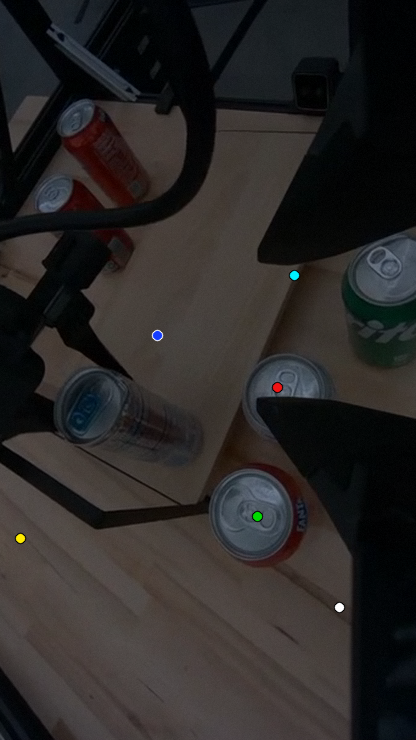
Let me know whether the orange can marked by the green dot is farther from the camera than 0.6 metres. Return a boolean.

false

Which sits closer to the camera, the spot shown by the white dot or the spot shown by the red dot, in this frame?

the spot shown by the red dot

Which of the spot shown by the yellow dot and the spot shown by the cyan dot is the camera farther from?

the spot shown by the yellow dot

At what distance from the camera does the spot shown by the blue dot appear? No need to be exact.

approximately 0.41 metres

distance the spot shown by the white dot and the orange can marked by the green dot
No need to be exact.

approximately 0.14 metres

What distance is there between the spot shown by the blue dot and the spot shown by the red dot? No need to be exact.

approximately 0.18 metres

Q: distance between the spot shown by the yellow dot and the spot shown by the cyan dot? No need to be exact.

approximately 0.42 metres

